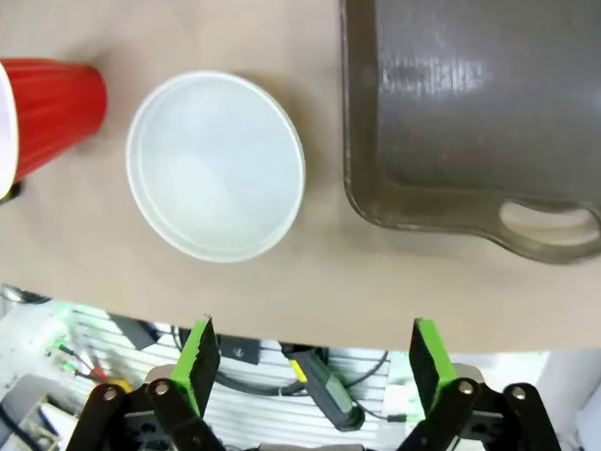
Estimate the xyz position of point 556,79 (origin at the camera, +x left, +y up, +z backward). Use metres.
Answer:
(-0.162, 0.094, -0.171)

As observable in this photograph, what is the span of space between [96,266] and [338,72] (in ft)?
0.942

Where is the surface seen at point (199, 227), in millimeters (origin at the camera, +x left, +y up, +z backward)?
(71, -2, -242)

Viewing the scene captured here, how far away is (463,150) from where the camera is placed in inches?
8.06

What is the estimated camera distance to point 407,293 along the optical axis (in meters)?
0.256

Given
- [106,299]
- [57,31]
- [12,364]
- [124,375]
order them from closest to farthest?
1. [57,31]
2. [106,299]
3. [12,364]
4. [124,375]

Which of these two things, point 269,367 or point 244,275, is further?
point 269,367

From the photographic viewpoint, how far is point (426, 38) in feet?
0.597

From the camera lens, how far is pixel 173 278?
29.7 centimetres

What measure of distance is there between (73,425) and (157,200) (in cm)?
88.0

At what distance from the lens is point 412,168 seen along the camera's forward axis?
21.7cm

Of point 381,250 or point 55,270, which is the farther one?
point 55,270

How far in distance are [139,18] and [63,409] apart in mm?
1040

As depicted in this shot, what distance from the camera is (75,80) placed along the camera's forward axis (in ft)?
0.666

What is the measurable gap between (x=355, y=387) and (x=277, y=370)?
4.84 inches

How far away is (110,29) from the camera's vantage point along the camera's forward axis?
218mm

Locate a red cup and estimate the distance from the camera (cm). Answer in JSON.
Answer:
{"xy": [45, 111], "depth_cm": 17.2}

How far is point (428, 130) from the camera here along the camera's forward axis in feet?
0.671
